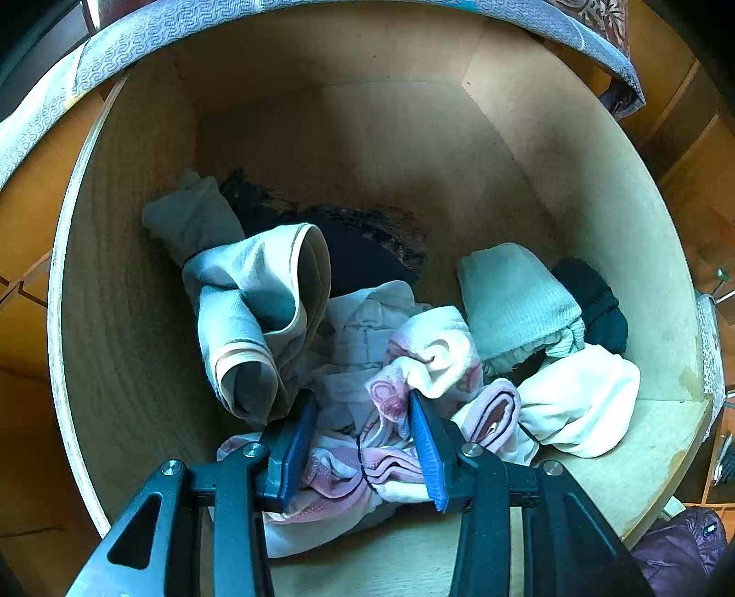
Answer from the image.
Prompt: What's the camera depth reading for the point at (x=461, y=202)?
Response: It's about 20.0 centimeters away.

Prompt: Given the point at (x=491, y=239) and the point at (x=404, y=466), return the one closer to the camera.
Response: The point at (x=404, y=466) is closer to the camera.

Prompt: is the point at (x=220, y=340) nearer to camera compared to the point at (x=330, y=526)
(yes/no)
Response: Yes

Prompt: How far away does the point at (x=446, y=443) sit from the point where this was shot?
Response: Close to 7.7 centimeters.

